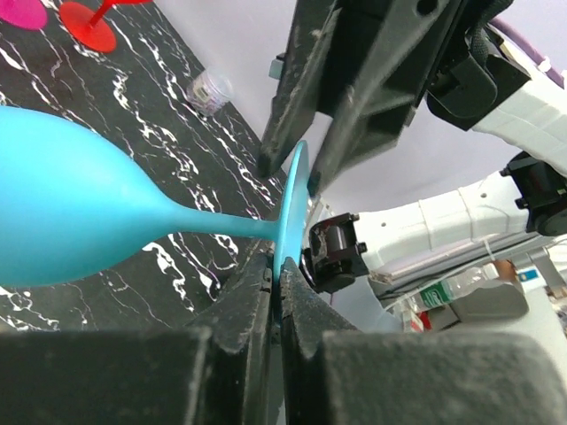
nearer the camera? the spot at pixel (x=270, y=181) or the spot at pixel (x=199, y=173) the spot at pixel (x=199, y=173)
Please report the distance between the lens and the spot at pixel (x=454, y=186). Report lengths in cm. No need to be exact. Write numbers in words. seventy-three centimetres
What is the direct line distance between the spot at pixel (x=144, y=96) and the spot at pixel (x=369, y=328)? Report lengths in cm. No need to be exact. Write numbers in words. fifty-seven centimetres
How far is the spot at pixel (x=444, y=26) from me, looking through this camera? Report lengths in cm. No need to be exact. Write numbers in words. seventeen centimetres
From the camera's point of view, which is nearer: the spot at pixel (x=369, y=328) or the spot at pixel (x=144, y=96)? the spot at pixel (x=144, y=96)
